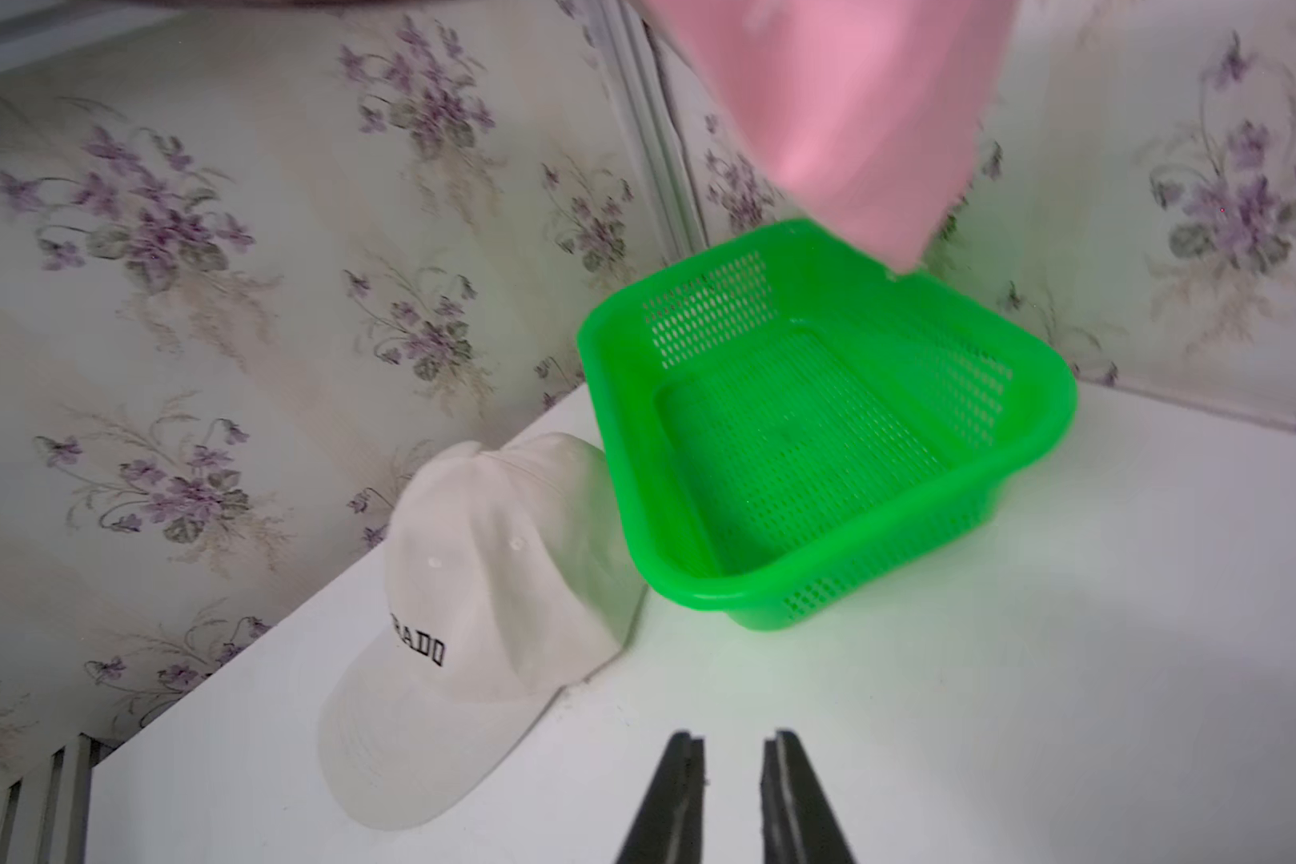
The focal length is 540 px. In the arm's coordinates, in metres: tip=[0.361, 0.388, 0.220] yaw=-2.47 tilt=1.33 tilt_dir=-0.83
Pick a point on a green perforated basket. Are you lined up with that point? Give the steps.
Green perforated basket: pixel (820, 403)
Where the gripper would land if it went straight down: below the image
Offset right in the image ≈ 0.034 m
Offset up in the image ≈ 0.343 m
Image right, in the arm's axes = (cos(yaw), sin(yaw)) = (cos(-2.47), sin(-2.47)) = (-0.783, -0.622)
Image up, in the arm's axes = (-sin(yaw), cos(yaw)) = (0.622, -0.783)
Move = offset right × image right + offset up × image up = 0.034 × (-0.783, -0.622) + 0.343 × (0.622, -0.783) = (0.187, -0.290) m
Goal = tip + move = (0.361, 0.388) + (0.187, -0.290) = (0.548, 0.098) m
Distance to move = √(0.187² + (-0.290)²) = 0.345 m
Lined up (within 0.02 m)? 0.345 ≥ 0.02, so no
